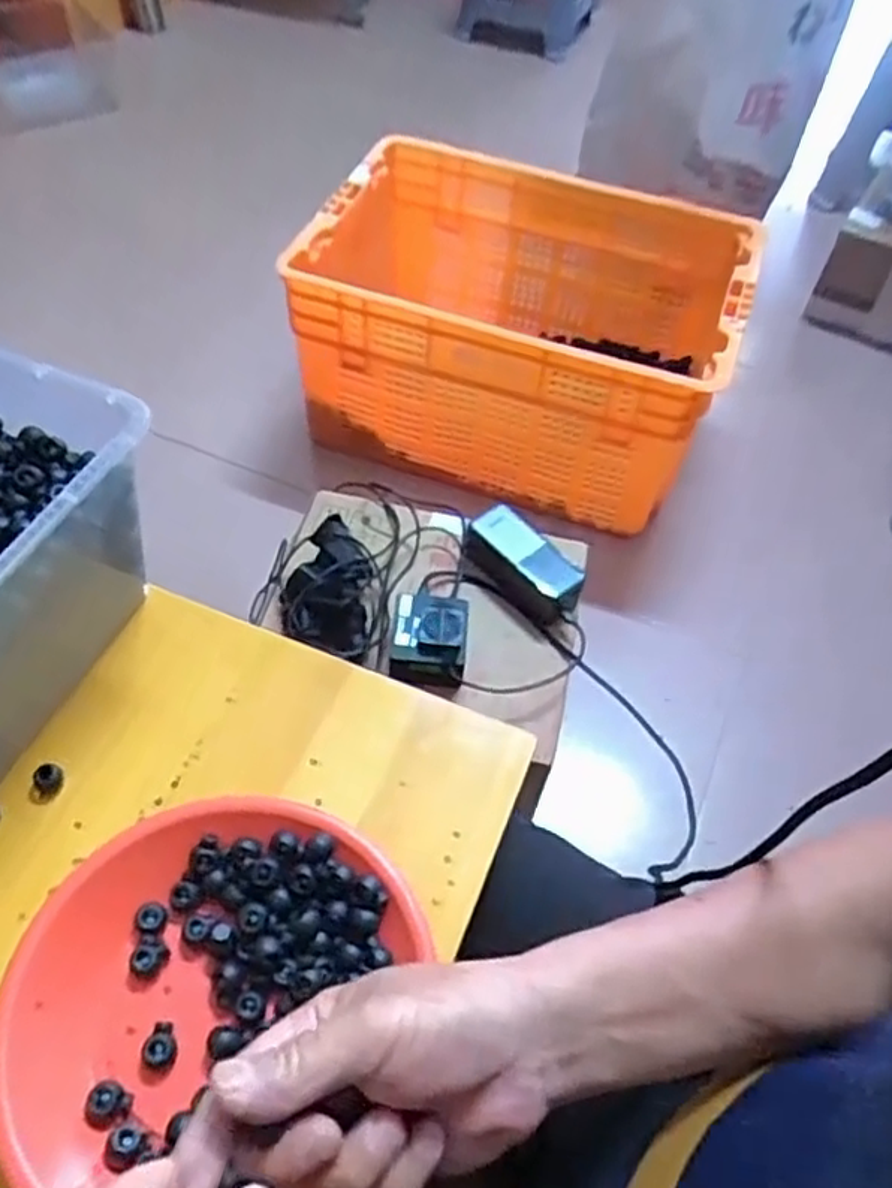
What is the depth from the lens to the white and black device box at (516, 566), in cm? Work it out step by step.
Edges: (472, 520), (573, 611)
True size parallel to the image plane ≈ 14.2 cm
Size in the image = √((573 − 472)² + (611 − 520)²) = 136 px
Focal length ≈ 860 px
Depth = focal length × true size / size in the image = 860 × 14.2 / 136 = 89.8 cm
